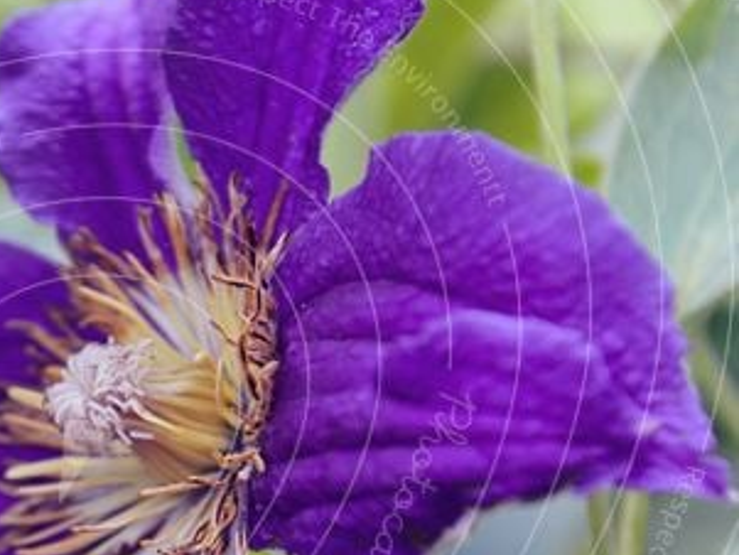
Find the depth of the purple clematis flower.
0.234 m
Width of the purple petal at pixel [465, 359] please.
0.023 m
